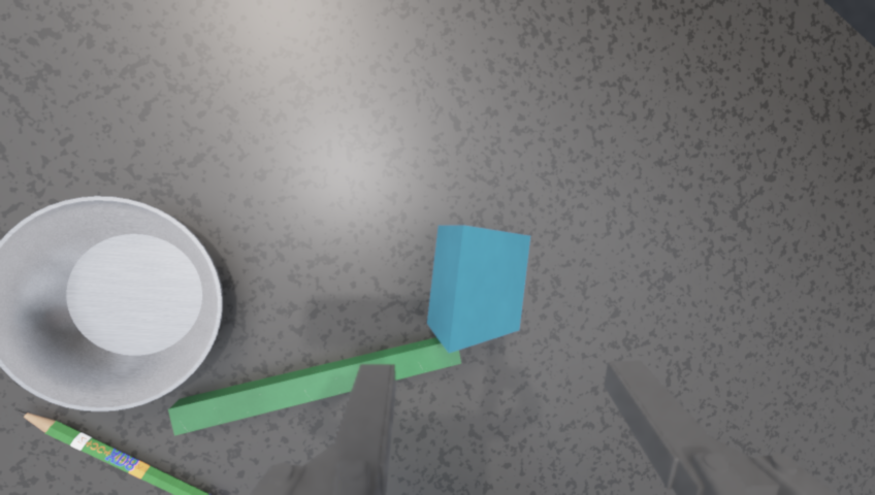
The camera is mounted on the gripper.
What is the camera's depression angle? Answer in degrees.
about 79 deg
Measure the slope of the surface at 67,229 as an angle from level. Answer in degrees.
about 57 deg
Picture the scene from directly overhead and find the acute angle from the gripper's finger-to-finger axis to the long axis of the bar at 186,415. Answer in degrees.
about 10 deg
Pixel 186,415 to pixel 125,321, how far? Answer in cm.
about 7 centimetres
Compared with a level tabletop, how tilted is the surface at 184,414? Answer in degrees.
about 0 deg
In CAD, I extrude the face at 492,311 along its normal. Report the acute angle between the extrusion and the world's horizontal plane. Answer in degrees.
about 44 deg
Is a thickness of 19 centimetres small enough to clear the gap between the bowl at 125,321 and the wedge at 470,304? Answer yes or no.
no
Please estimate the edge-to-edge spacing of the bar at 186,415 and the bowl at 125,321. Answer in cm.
about 2 centimetres
